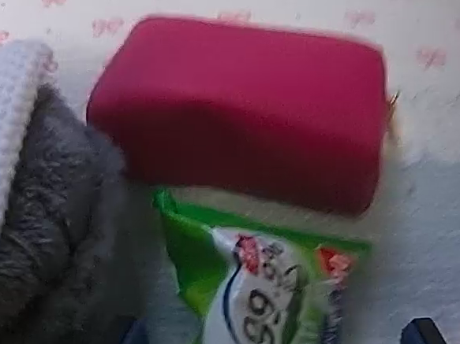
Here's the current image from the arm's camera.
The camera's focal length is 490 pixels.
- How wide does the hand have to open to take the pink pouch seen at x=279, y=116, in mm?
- Looks like 56 mm.
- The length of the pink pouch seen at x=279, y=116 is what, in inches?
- It comes to about 3.5 in.
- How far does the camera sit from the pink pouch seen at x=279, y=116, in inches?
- That's 5.4 in.
